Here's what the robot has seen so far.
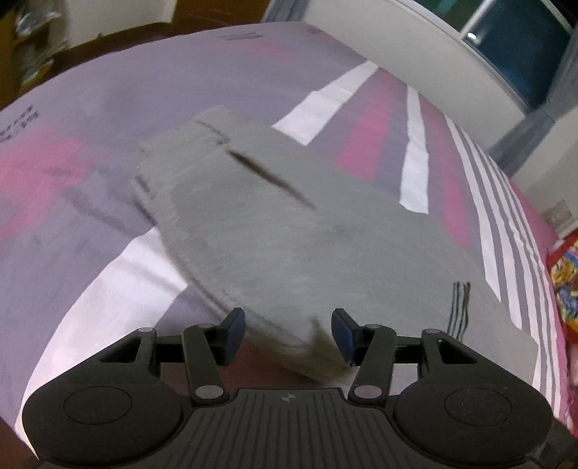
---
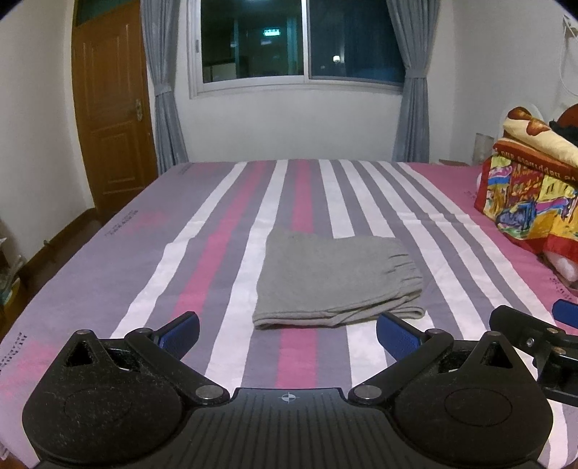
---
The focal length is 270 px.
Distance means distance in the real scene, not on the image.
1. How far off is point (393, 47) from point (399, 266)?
1.939 m
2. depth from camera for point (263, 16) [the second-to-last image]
1.267 m
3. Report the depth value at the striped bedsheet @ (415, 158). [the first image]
0.451 m
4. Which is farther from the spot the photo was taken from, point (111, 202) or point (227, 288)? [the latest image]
point (111, 202)
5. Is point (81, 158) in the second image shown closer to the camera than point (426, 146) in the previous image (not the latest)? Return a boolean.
false
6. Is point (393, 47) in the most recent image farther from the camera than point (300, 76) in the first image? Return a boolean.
true
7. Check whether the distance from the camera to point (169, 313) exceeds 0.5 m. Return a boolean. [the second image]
false
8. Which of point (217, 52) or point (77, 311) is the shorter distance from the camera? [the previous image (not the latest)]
point (77, 311)
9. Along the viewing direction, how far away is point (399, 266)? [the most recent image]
0.484 m
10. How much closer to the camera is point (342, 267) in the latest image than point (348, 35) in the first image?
0.759 m
